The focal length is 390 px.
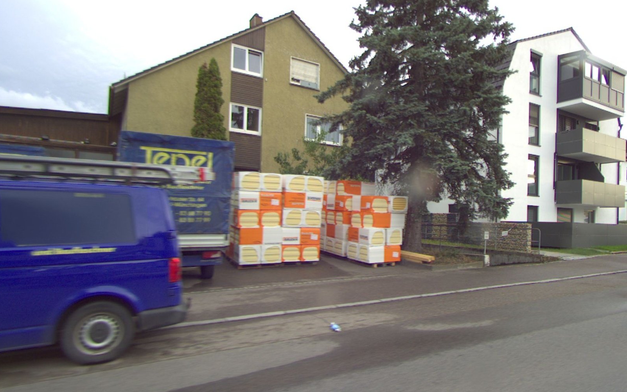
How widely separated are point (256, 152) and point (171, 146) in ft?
35.3

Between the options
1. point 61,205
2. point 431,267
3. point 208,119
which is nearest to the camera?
point 61,205

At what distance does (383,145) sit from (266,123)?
9269mm

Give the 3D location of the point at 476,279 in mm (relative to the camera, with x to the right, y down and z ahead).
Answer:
(4032, 1968, 9199)

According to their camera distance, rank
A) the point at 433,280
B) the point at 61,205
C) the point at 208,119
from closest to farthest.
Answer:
the point at 61,205, the point at 433,280, the point at 208,119

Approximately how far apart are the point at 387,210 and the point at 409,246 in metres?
1.87

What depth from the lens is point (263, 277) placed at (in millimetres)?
9013

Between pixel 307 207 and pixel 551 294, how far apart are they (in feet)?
21.3

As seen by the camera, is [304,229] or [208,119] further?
[208,119]

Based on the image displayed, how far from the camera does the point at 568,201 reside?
23.1m

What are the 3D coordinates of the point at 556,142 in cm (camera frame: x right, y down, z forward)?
(1445, -303, 2217)

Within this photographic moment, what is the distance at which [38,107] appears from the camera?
18639 millimetres

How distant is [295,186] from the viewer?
11123 mm

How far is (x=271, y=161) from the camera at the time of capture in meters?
18.8

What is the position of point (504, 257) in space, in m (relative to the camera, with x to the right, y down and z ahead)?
(7.42, 2.30, 14.46)

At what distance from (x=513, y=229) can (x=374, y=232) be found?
7718mm

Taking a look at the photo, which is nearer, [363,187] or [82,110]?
[363,187]

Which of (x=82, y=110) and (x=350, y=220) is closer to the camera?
(x=350, y=220)

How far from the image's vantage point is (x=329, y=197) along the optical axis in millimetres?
13358

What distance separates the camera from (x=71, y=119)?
19.4 meters

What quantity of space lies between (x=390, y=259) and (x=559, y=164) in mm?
19602

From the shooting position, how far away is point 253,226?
10.6 metres

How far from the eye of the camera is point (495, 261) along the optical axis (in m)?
12.4
